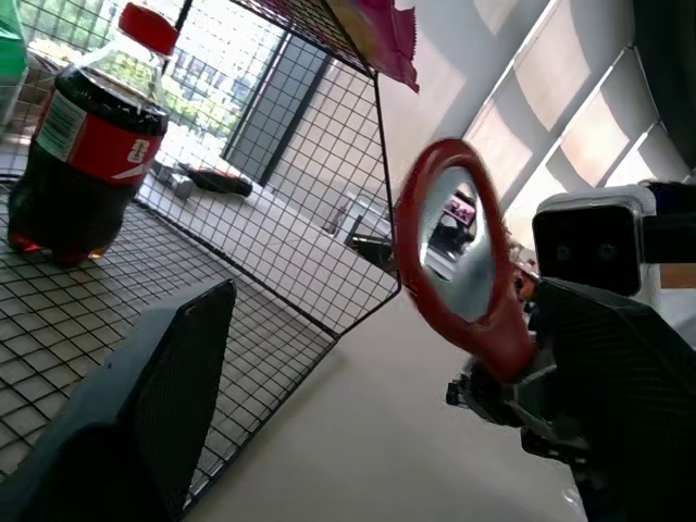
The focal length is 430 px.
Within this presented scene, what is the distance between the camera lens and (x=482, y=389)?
0.127 m

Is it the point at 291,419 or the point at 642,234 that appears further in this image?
the point at 291,419

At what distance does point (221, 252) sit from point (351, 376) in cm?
17.0

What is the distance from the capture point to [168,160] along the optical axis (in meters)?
0.535

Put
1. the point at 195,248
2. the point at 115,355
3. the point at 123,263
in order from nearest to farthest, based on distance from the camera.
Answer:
the point at 115,355, the point at 123,263, the point at 195,248

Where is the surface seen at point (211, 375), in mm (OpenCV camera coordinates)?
(-28, 23, 87)

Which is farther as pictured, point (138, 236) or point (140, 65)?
point (138, 236)

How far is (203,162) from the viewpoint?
63.1 cm

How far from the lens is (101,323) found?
9.50 inches

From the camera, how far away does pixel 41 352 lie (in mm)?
202

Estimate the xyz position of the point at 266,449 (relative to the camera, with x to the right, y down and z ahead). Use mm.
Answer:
(-44, 98, 223)

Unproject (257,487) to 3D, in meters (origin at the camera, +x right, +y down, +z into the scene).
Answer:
(-0.044, 0.105, 0.199)

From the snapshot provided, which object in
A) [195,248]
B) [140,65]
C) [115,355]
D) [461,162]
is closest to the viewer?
[115,355]

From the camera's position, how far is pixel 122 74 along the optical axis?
238 mm

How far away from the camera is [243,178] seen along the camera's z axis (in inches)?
24.87

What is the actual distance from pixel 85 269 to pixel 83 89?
11.4 centimetres

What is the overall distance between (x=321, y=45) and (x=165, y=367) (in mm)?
330

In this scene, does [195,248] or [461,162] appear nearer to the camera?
[461,162]

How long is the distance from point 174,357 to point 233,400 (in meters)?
0.187

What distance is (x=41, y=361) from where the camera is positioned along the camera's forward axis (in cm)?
19.7

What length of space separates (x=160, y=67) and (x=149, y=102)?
2.4cm

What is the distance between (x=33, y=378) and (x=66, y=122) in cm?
13.6

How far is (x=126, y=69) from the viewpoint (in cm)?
23.9
